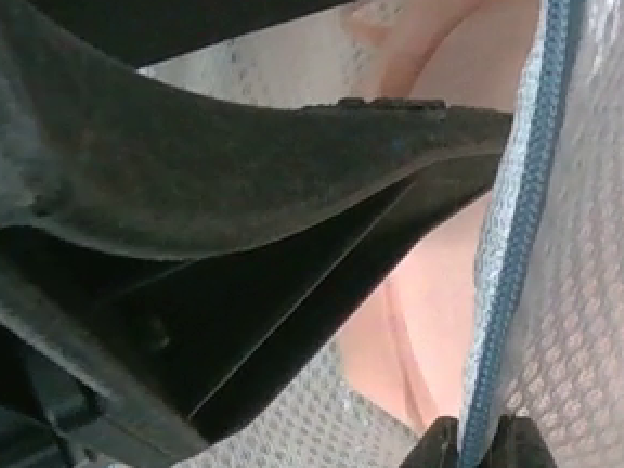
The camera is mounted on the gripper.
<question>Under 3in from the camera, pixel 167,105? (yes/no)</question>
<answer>No.</answer>
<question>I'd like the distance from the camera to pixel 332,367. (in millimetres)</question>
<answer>223mm.</answer>
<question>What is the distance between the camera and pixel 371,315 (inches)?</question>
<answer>Around 9in.</answer>
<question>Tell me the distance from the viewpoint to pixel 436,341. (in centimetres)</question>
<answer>About 22cm from the camera.</answer>
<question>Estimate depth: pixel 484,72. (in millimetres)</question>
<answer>It's 211mm away.</answer>
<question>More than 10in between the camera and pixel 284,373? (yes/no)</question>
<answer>No.</answer>
